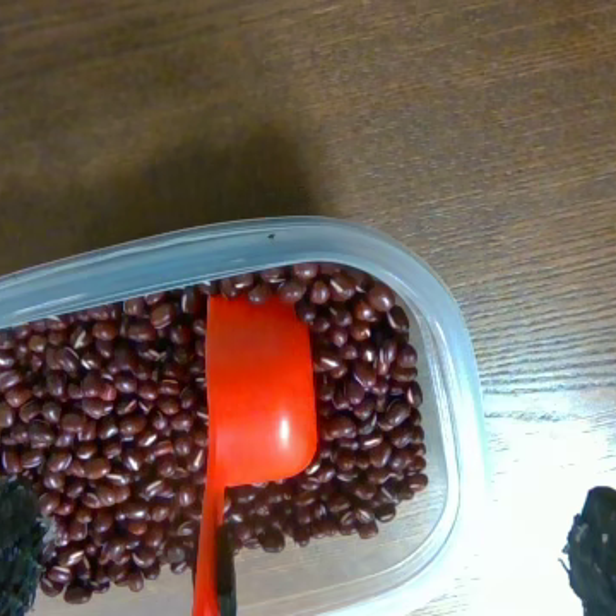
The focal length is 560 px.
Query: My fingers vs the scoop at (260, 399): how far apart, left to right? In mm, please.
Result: left 14mm
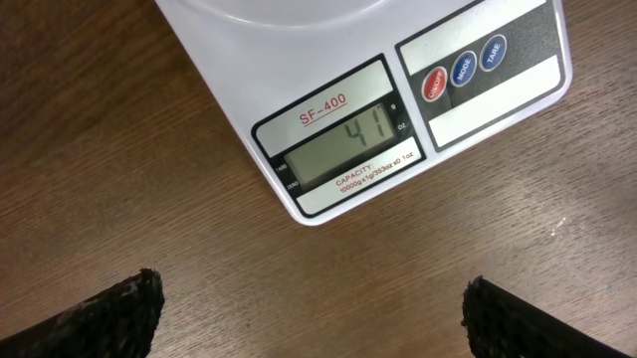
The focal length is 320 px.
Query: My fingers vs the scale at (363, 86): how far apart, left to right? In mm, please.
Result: right 21mm
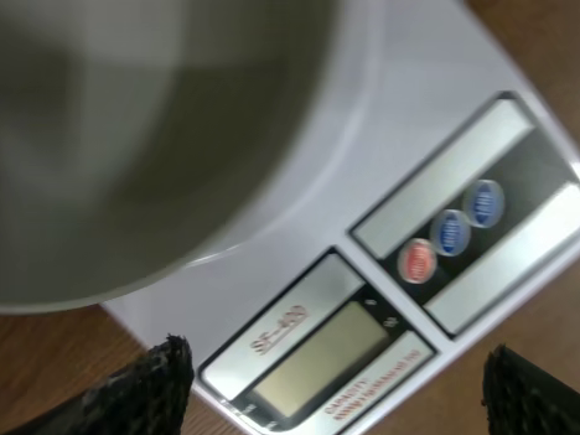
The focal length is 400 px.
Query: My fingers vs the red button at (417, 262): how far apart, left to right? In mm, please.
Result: right 25mm
